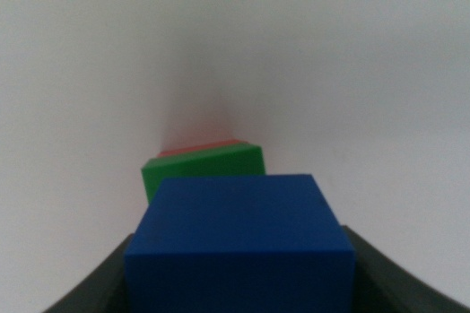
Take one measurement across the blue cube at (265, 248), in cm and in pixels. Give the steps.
True size ≈ 5.4 cm
Edge pixels: (126, 249), (351, 248)
Size in pixels = √((351 − 126)² + (249 − 248)²) = 225 px
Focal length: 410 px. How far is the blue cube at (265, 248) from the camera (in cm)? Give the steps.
Distance from the camera = focal length × true size / size in pixels = 410 × 5.4 / 225 = 9.8 cm
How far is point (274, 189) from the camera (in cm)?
16.4
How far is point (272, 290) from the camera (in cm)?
9.5
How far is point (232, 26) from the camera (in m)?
0.26
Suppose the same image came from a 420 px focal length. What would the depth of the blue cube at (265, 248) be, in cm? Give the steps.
Distance from the camera = focal length × true size / size in pixels = 420 × 5.4 / 225 = 10.1 cm
